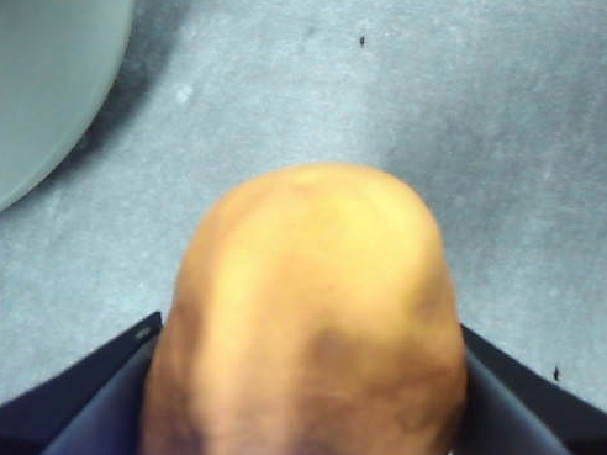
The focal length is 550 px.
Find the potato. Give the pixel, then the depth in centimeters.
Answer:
(309, 332), 8.2 centimeters

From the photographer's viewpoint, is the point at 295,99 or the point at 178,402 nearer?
the point at 178,402

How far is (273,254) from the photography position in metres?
0.09

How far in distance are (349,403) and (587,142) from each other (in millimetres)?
202

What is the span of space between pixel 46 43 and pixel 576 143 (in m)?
0.21

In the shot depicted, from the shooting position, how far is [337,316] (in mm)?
84

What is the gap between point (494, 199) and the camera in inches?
9.49

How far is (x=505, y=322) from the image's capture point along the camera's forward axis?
0.24m

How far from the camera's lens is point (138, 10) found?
0.27 m

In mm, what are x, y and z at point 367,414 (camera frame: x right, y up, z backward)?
(9, -28, -82)

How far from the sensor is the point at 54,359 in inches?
10.37

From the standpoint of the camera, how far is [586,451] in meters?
0.07

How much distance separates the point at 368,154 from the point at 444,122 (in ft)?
0.12

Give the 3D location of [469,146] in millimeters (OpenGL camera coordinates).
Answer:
(73, 36, -244)

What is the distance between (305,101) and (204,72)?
0.05 metres

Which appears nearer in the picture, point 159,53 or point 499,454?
point 499,454

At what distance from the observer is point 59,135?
228mm
